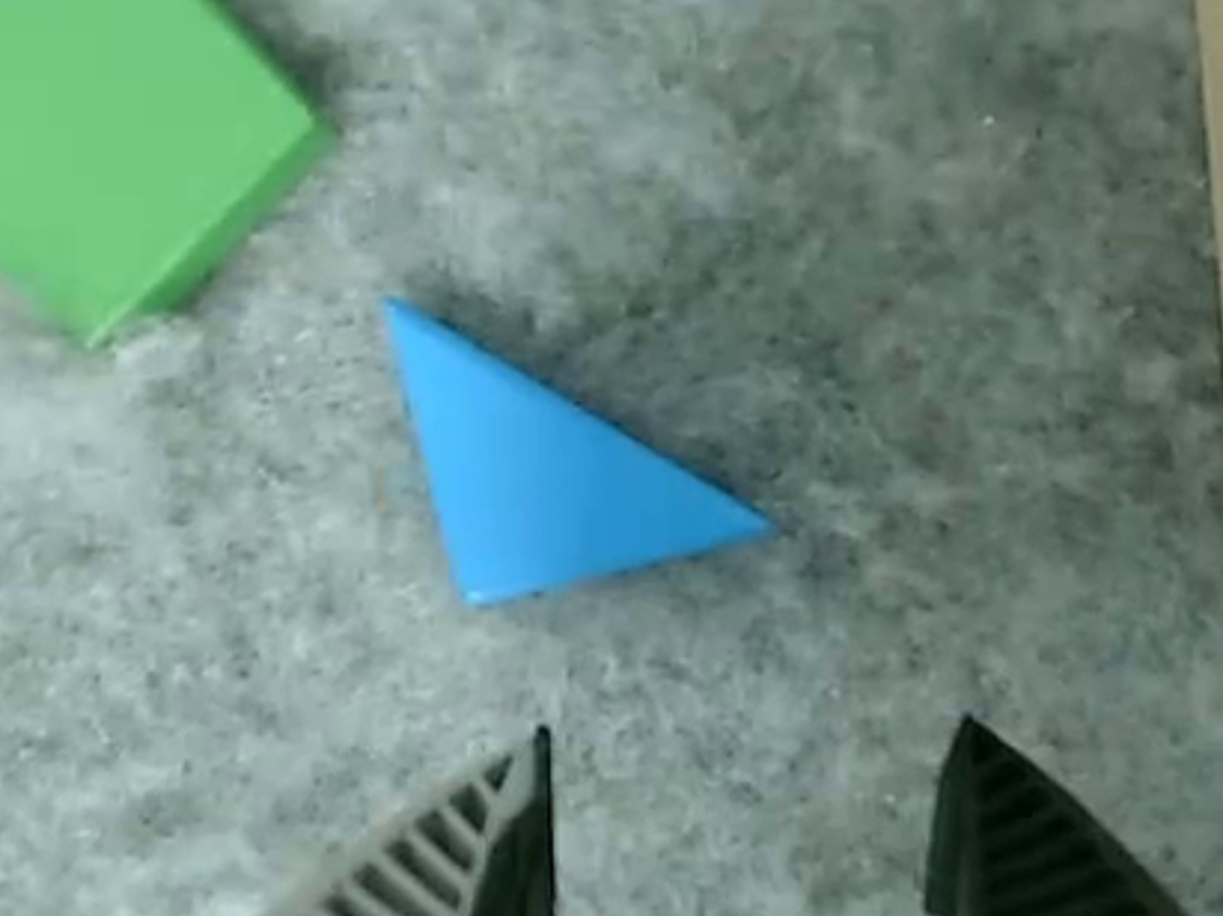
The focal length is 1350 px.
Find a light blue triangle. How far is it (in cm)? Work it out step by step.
Position in the image: (546, 480)
Endpoints: (468, 598), (580, 408)
Apparent size = √((580 − 468)² + (598 − 408)²) = 221 px
True size ≈ 2.4 cm
Distance = focal length × true size / apparent size = 1350 × 2.4 / 221 = 14.7 cm
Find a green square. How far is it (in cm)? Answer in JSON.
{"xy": [90, 96], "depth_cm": 13.5}
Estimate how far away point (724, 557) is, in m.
0.149
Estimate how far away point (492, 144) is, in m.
0.144
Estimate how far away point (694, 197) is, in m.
0.145
